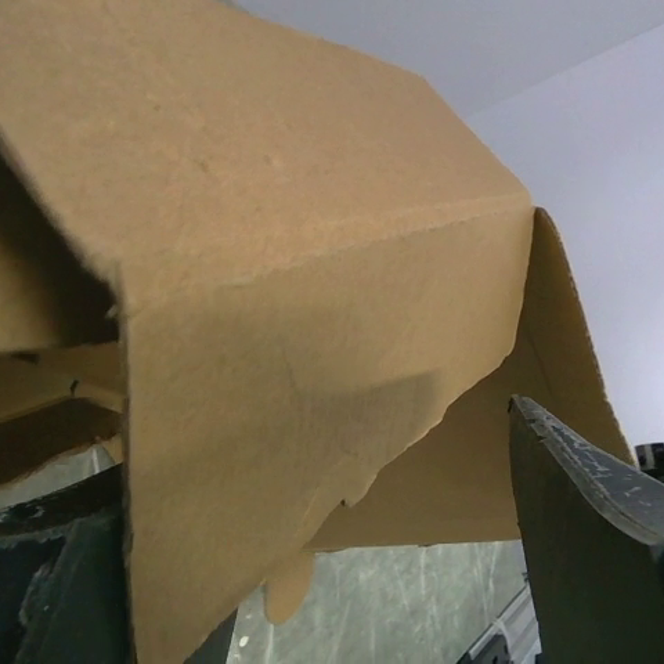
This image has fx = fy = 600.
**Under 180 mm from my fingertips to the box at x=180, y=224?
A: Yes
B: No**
A

